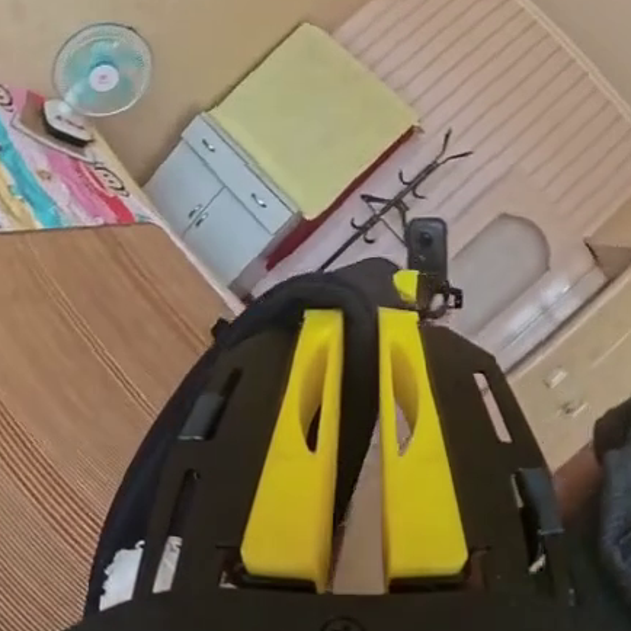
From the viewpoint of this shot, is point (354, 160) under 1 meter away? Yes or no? No
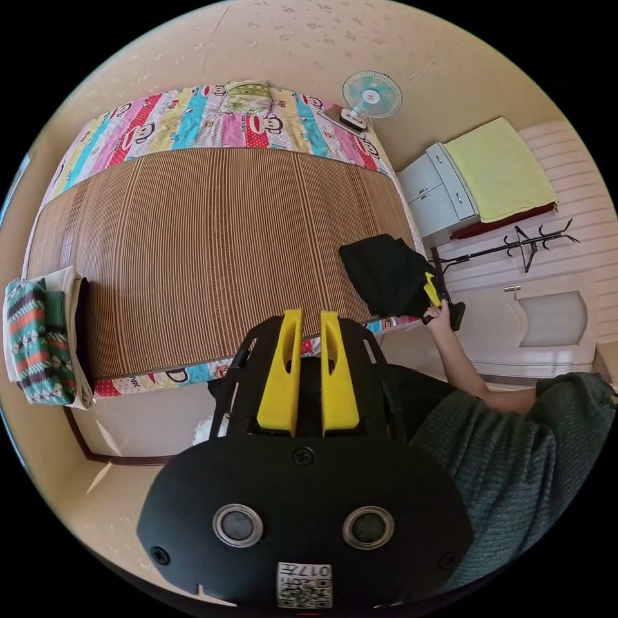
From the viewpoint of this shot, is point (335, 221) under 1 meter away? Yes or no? Yes
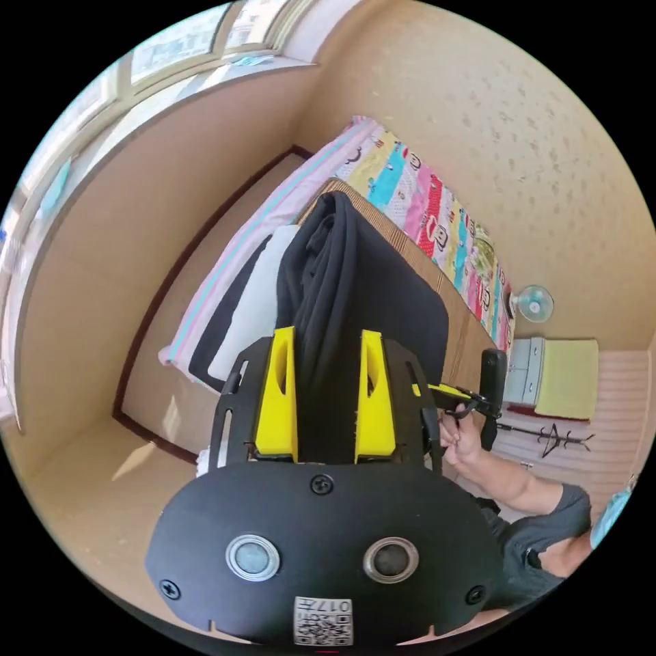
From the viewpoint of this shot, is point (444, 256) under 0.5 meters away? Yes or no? No
